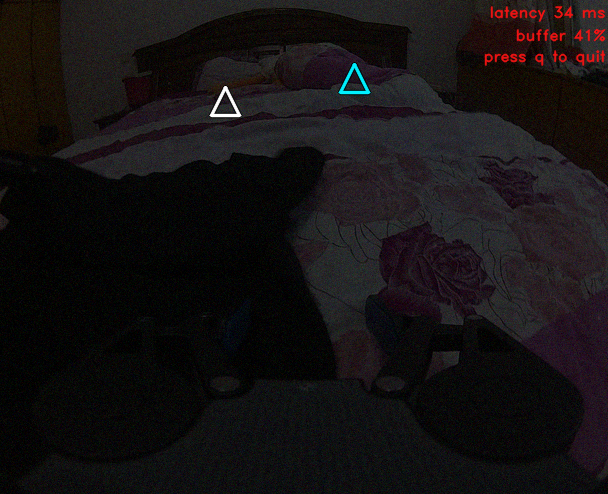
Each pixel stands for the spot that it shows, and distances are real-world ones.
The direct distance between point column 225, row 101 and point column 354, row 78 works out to twenty-one inches.
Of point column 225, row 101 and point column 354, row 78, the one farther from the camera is point column 225, row 101.
